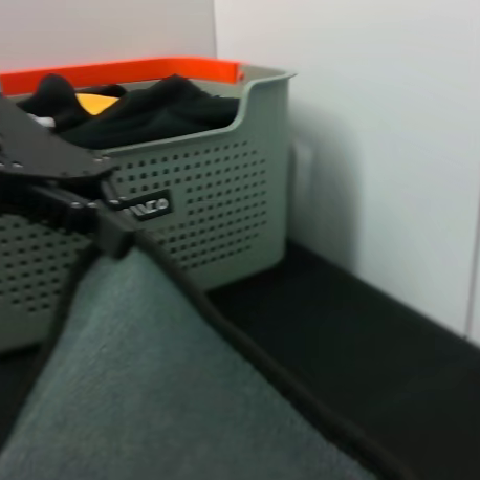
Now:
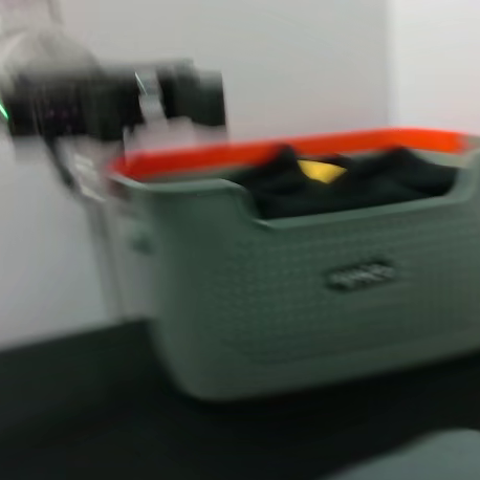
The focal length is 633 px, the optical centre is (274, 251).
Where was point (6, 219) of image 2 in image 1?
out of view
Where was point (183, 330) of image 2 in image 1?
out of view
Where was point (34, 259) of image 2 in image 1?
out of view
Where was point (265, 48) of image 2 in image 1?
out of view
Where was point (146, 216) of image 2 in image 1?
out of view
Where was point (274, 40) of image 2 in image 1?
out of view
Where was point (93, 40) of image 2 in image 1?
out of view
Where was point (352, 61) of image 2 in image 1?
out of view
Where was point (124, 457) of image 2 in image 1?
out of view
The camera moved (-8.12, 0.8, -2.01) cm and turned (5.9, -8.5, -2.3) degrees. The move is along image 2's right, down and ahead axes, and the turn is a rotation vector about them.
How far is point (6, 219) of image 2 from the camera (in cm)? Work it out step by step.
Same point in image 1: out of view, so can't triangulate
Depth by eye ≈ 68.2 cm
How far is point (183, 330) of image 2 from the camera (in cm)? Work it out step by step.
Same point in image 1: out of view, so can't triangulate
Depth by eye ≈ 52.5 cm
